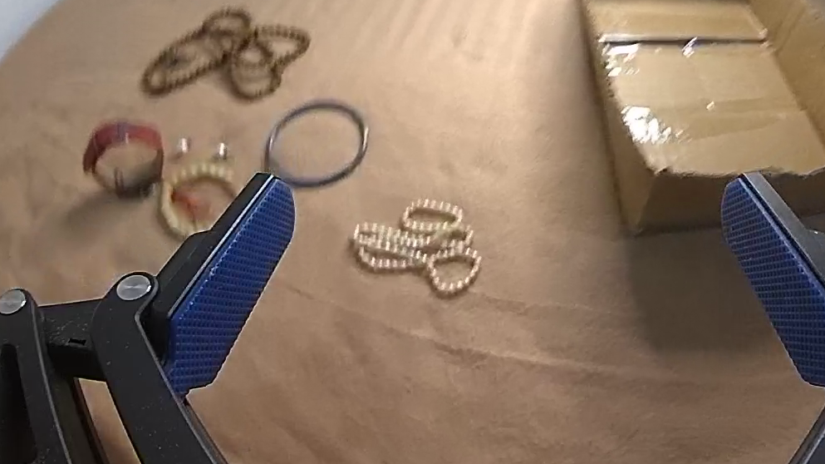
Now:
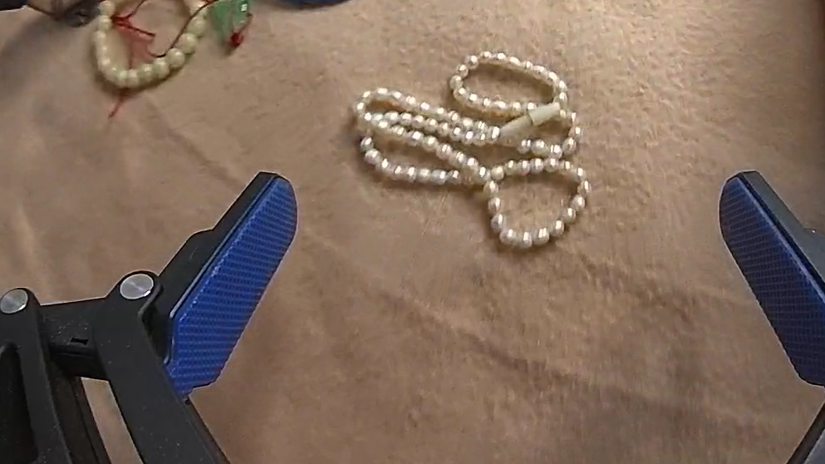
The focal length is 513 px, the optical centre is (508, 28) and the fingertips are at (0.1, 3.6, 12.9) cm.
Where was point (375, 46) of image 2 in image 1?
[357, 204]
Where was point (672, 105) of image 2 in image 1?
[521, 215]
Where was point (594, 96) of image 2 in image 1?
[478, 216]
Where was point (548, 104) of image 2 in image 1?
[454, 223]
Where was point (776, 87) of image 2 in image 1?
[581, 199]
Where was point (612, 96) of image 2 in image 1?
[489, 215]
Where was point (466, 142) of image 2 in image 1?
[414, 246]
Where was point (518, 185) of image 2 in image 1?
[443, 264]
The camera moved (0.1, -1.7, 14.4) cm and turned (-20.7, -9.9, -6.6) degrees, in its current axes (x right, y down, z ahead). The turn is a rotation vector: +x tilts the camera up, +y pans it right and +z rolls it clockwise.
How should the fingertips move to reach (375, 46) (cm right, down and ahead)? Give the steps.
Same point in image 1: (357, 204)
Lens distortion: too large to triangulate
Depth by eye ≈ 16.3 cm
Right of the camera = (x − centre x) × depth / focal length = (375 − 508) × 16.3 / 513 = -4.2 cm
Down from the camera = (y − centre y) × depth / focal length = (46 − 28) × 16.3 / 513 = 0.6 cm
Offset = (right, down, depth) − fingertips = (-4.2, 0.6, 16.3) − (0.1, 3.6, 12.9) = (-4.3, -3.0, 3.4) cm
Between the fingers? no
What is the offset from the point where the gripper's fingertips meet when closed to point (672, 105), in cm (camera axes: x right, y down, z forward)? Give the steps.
Same point in image 1: (521, 215)
Lens distortion: too large to triangulate
Depth by eye ≈ 14.8 cm
Right of the camera ≈ 5.0 cm
Down from the camera ≈ 2.3 cm
Offset = (right, down, depth) − fingertips = (5.0, 2.3, 14.8) − (0.1, 3.6, 12.9) = (4.9, -1.3, 1.9) cm
Between the fingers? no
